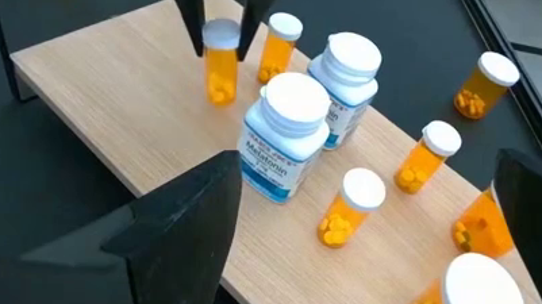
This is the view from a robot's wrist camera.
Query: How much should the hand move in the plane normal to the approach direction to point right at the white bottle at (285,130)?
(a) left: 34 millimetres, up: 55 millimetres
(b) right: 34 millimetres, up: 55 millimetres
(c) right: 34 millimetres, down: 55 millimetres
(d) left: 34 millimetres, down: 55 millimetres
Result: (d)
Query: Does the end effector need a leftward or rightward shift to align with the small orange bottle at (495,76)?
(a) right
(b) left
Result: (a)
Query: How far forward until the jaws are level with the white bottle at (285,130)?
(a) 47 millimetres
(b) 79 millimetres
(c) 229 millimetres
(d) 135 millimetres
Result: (d)
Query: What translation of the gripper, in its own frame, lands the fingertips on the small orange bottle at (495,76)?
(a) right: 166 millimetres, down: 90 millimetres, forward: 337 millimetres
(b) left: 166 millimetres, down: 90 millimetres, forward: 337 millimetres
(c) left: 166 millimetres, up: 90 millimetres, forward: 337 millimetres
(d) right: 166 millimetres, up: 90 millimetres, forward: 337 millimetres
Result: (a)
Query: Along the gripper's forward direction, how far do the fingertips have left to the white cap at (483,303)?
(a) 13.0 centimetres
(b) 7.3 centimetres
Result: (b)
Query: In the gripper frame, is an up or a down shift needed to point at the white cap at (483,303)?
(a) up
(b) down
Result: (b)
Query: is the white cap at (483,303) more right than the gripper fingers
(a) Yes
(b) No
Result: (a)
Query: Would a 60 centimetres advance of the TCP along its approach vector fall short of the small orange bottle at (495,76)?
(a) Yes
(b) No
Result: (b)
